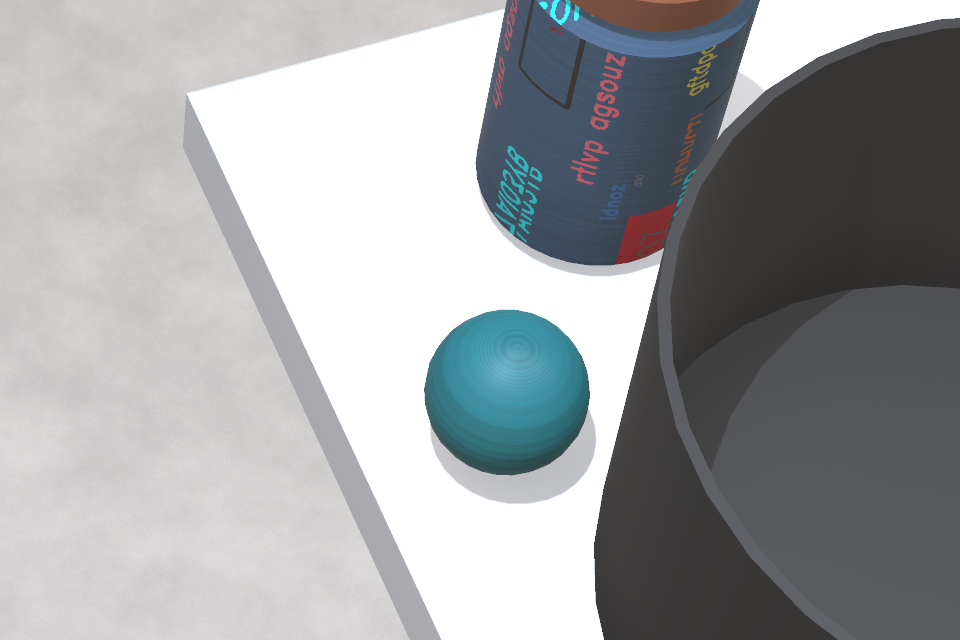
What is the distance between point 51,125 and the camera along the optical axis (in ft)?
5.666

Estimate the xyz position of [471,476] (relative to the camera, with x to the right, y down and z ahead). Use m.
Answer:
(-0.002, 0.041, 0.780)

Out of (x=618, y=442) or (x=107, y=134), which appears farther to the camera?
(x=107, y=134)

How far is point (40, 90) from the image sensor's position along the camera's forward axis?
5.709 ft

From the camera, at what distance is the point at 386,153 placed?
83.4 centimetres

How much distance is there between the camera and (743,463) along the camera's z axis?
0.787 metres

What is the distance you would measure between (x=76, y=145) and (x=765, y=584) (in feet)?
3.703

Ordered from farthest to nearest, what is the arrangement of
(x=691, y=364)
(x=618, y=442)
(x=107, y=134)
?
(x=107, y=134)
(x=691, y=364)
(x=618, y=442)

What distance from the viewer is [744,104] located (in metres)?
0.859

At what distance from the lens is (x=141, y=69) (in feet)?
5.765

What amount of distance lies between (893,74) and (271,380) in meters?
0.940

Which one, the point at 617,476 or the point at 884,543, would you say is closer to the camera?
the point at 617,476

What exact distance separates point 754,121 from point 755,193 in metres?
0.041

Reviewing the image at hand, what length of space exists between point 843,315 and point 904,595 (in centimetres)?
8.7

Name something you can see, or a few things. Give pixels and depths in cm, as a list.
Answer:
- ball [507,392]: 74.8 cm

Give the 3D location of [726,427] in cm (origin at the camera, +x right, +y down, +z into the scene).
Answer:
(6.6, 2.9, 79.3)

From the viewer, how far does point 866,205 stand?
78.8 cm

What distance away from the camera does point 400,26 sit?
179.9cm
